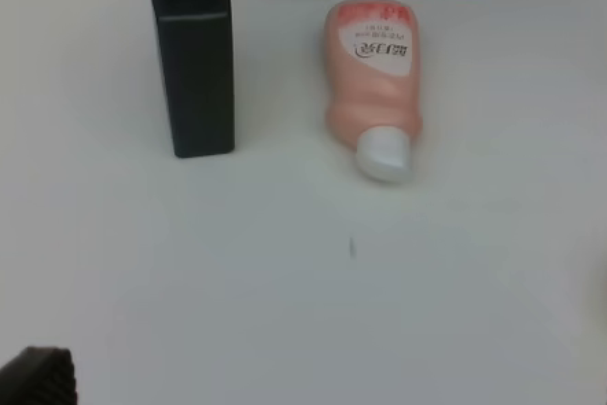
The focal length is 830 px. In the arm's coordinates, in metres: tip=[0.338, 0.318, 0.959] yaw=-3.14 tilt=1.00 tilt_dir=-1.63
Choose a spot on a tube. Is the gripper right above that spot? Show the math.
Tube: at (372, 84)
Where the gripper would land: below the image
Error right in the image ≈ 0.047 m
Error up in the image ≈ 0.243 m
Image right, in the arm's axes = (cos(yaw), sin(yaw)) = (cos(-3.14), sin(-3.14)) = (-1.000, -0.002)
Image up, in the arm's axes = (-sin(yaw), cos(yaw)) = (0.002, -1.000)
Move = error right × image right + error up × image up = 0.047 × (-1.000, -0.002) + 0.243 × (0.002, -1.000) = (-0.047, -0.243) m
New position = tip + move = (0.338, 0.318) + (-0.047, -0.243) = (0.291, 0.075) m
Distance to move = √((-0.047)² + (-0.243)²) = 0.248 m
Lined up (within 0.02 m)? 0.248 ≥ 0.02, so no
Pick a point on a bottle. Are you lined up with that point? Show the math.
Bottle: at (192, 50)
Where the gripper would land: below the image
Error right in the image ≈ -0.045 m
Error up in the image ≈ 0.214 m
Image right, in the arm's axes = (cos(yaw), sin(yaw)) = (cos(-3.14), sin(-3.14)) = (-1.000, -0.002)
Image up, in the arm's axes = (-sin(yaw), cos(yaw)) = (0.002, -1.000)
Move = error right × image right + error up × image up = -0.045 × (-1.000, -0.002) + 0.214 × (0.002, -1.000) = (0.045, -0.214) m
New position = tip + move = (0.338, 0.318) + (0.045, -0.214) = (0.383, 0.104) m
Distance to move = √(0.045² + (-0.214)²) = 0.219 m
Lined up (within 0.02 m)? 0.219 ≥ 0.02, so no
